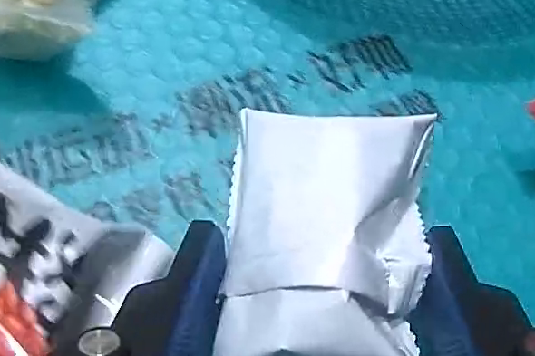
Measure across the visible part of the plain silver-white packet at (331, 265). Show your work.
True size ≈ 4.0 cm
Edge pixels: (226, 270), (431, 261)
Size in the image = √((431 - 226)² + (270 - 261)²) = 205 px
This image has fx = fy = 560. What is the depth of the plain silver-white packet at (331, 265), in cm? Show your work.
Depth = focal length · true size / size in the image = 560 · 4.0 / 205 = 10.9 cm
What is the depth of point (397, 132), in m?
0.114
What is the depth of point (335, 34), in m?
0.168
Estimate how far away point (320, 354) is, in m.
0.089
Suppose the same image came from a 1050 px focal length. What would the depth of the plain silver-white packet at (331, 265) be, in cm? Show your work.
Depth = focal length · true size / size in the image = 1050 · 4.0 / 205 = 20.5 cm
